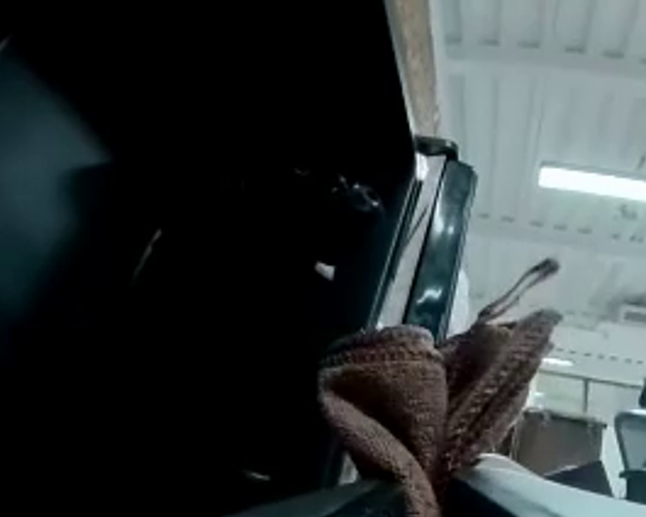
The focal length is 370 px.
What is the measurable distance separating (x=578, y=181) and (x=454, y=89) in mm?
1008

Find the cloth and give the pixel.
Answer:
[427, 391]

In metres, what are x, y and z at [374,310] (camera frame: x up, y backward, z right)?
(-0.048, -0.336, 0.046)

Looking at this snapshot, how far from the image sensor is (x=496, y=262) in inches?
138.71

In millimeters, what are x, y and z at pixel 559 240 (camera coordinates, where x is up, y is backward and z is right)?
(190, -2824, 2081)

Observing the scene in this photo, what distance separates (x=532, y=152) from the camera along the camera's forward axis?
2.308 metres

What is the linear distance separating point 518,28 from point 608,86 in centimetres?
61.3

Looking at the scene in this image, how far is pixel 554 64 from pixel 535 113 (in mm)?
423

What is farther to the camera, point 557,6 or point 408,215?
point 557,6

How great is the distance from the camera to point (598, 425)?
1280 millimetres

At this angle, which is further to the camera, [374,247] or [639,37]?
[639,37]

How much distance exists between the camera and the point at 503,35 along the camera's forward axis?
5.742 ft

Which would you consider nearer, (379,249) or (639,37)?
(379,249)

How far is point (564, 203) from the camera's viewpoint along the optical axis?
2568mm

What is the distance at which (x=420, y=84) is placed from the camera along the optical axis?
155.6 cm

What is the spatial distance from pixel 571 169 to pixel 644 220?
1.172 metres

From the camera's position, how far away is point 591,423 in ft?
4.262

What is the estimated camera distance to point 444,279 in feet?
1.129
